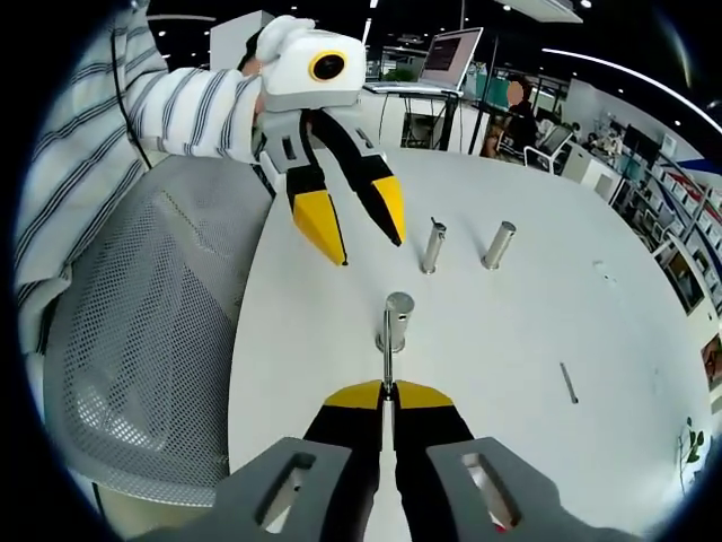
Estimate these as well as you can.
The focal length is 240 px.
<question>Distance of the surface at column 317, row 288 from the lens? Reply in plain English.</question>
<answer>The surface at column 317, row 288 is at a depth of 0.25m.</answer>
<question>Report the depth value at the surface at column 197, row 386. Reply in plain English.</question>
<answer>The z-distance from the camera to the surface at column 197, row 386 is 0.16m.</answer>
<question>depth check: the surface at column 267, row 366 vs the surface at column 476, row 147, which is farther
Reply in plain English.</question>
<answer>When the surface at column 267, row 366 and the surface at column 476, row 147 are compared by camera distance, the farther is the surface at column 476, row 147.</answer>
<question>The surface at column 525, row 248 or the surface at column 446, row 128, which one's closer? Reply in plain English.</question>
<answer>Comparing the surface at column 446, row 128 with the surface at column 525, row 248, the nearer to the camera is the surface at column 525, row 248.</answer>
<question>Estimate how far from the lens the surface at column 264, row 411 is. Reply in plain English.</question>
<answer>The surface at column 264, row 411 is at a depth of 0.16m.</answer>
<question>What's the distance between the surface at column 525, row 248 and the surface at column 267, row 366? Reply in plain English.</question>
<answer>In the real scene, the surface at column 525, row 248 and the surface at column 267, row 366 are separated by 0.38m, point to point.</answer>
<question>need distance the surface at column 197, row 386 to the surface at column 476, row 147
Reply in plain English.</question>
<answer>The surface at column 476, row 147 lies at a distance from the surface at column 197, row 386 of about 2.29m.</answer>
